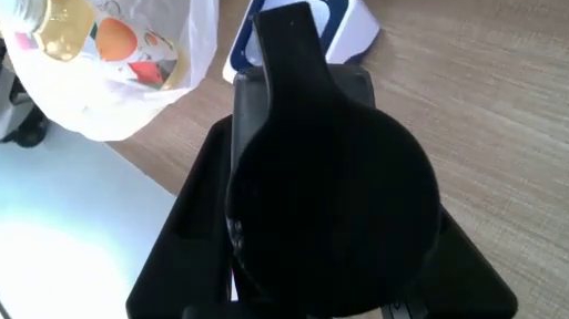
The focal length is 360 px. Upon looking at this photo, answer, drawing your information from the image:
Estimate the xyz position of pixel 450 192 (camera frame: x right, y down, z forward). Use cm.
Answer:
(12.3, 2.4, 27.9)

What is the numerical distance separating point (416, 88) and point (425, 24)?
0.175 feet

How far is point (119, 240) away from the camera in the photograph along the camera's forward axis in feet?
4.51

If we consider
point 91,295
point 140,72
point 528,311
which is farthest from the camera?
point 91,295

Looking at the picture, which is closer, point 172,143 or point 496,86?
point 496,86

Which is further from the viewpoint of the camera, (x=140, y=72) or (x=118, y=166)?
(x=118, y=166)

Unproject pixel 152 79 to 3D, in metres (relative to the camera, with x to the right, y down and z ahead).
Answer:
(-0.147, -0.090, 0.391)

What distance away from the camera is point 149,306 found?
0.07 meters

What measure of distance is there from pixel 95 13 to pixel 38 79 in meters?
0.10

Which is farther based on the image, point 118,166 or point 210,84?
point 118,166

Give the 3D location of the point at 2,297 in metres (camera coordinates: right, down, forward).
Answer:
(-1.324, 0.650, 1.626)

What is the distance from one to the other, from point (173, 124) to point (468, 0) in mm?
308

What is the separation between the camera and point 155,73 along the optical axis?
0.39 meters

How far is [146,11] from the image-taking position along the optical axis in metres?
0.44

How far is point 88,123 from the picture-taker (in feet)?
1.19

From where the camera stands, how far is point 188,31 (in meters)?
0.39

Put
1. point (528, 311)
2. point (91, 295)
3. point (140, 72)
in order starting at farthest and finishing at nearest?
point (91, 295), point (140, 72), point (528, 311)

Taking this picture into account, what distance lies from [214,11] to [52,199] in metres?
1.60

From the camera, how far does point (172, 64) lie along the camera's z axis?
1.305 ft

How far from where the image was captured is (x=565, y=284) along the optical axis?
0.800 ft

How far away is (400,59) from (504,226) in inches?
5.81

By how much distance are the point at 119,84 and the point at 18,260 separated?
1727 mm

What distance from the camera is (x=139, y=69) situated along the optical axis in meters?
0.37
